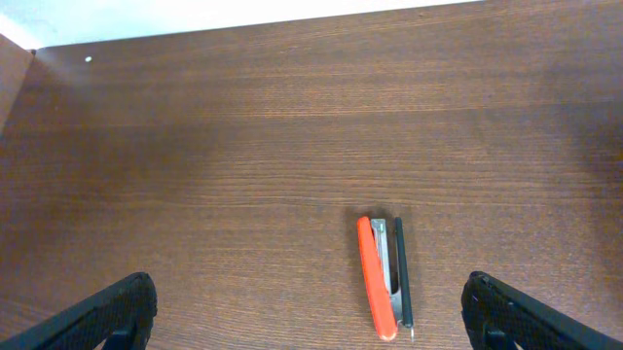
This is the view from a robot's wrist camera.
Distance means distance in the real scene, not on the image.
The distance separating the spot at pixel (490,234) and the spot at pixel (116,159) is roughly 42.5 cm.
The spot at pixel (83,28) has a depth from the camera of 45.2 cm.
A string stretched from the spot at pixel (83,28) to the spot at pixel (401,302) would measure 55.0 cm.
Looking at the spot at pixel (161,73) and the spot at pixel (442,52), the camera sits closer to the spot at pixel (442,52).
From the viewpoint of this photo, the spot at pixel (490,234) is 28.5 cm away.
The depth of the spot at pixel (401,302) is 26.4 cm.
